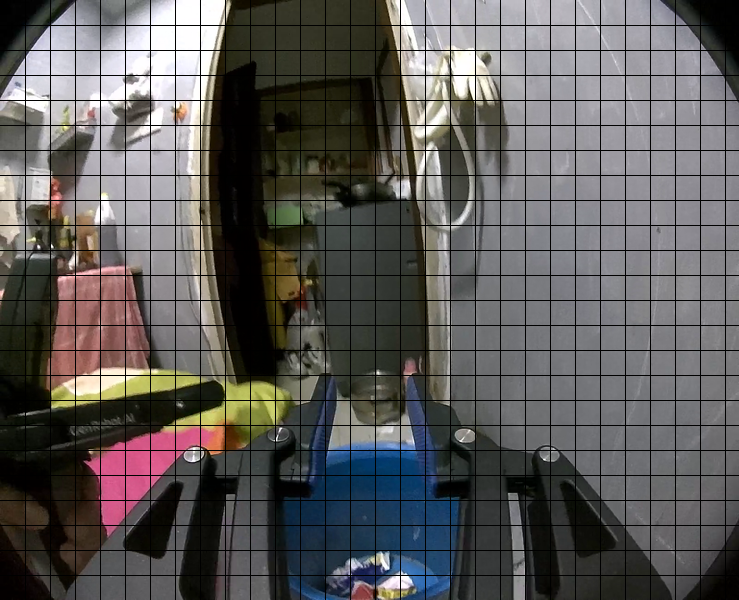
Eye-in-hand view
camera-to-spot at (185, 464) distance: 0.060 metres
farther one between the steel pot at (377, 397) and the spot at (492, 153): the steel pot at (377, 397)
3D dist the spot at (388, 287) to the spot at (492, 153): 0.709 metres
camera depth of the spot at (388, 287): 1.191 metres
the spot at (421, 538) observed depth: 0.349 metres
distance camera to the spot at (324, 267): 1.127 metres
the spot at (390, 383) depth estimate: 1.114 metres
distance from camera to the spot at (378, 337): 1.217 metres
